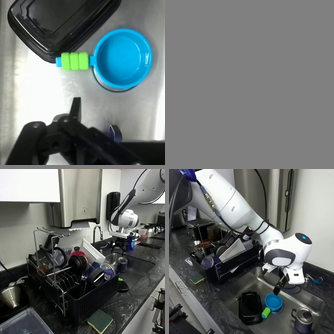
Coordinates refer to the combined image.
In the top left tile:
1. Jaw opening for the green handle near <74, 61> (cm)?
About 3.3 cm, judging by the image.
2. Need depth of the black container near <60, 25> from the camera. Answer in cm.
It's roughly 30.0 cm from the lens.
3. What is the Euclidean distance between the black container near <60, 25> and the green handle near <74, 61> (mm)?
It comes to 69 mm.
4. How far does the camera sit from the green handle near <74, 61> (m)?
Estimated at 0.322 m.
